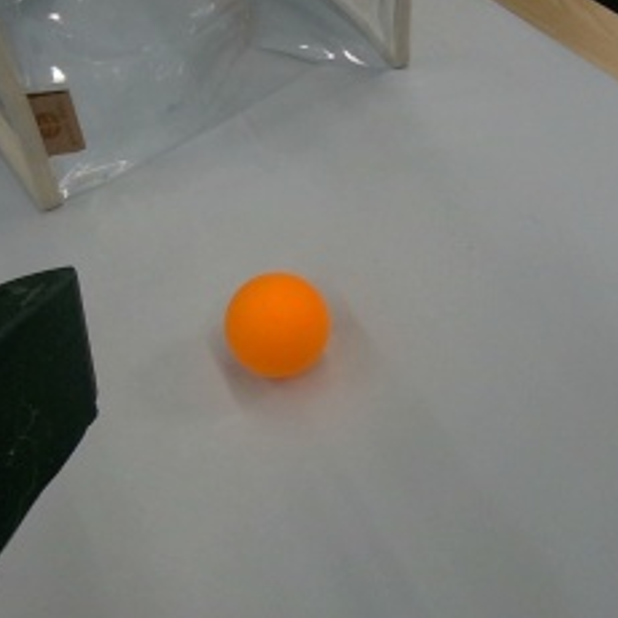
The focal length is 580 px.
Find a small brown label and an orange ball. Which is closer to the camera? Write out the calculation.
Small brown label: at (52, 103), depth: about 25.2 cm
Orange ball: at (276, 325), depth: about 21.0 cm
Depths: 21.0 < 25.2
Answer: orange ball
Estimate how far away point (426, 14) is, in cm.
40.3
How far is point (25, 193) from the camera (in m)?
0.29
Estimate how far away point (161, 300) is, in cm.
25.5
